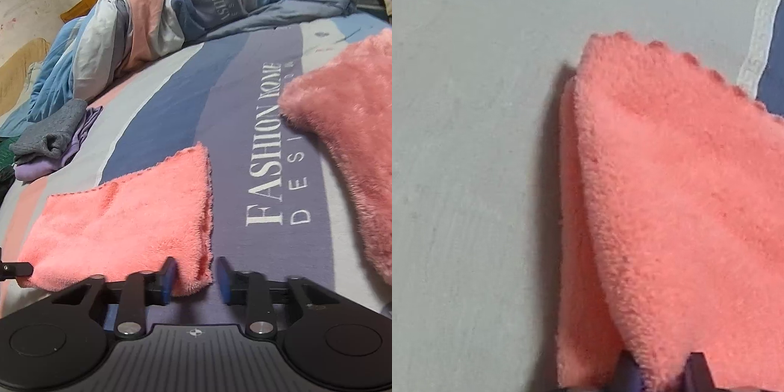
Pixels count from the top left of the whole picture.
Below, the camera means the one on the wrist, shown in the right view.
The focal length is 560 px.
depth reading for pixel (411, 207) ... 9.1 in
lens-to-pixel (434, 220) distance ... 9.2 in
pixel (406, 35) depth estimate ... 10.0 in
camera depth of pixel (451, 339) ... 8.7 in
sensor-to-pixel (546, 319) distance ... 9.3 in
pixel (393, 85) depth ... 9.7 in
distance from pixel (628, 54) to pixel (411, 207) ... 4.5 in
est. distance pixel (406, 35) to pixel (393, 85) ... 1.1 in
